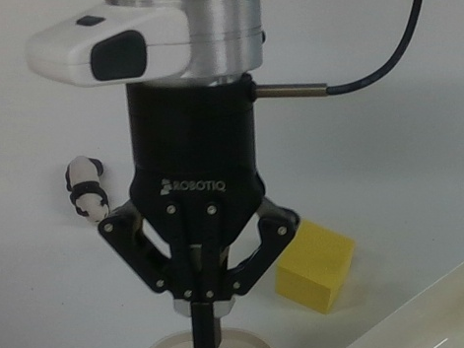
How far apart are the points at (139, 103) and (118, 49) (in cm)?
4.9
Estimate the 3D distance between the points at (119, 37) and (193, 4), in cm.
4.4
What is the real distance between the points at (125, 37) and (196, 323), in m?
0.19
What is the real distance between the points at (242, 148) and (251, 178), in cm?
2.2
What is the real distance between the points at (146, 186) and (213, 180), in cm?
4.2
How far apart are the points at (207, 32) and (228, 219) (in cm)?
11.6
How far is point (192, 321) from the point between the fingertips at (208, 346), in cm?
2.3
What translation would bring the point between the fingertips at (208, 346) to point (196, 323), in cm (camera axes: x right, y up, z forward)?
-0.6, 1.6, -1.8
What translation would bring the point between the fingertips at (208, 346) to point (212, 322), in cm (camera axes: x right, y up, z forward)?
0.4, 1.6, -1.8
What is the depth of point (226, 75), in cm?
49.8
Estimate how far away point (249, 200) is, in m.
0.53
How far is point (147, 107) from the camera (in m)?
0.49
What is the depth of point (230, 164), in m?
0.51
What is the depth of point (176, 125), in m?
0.49
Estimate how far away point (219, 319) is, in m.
0.57
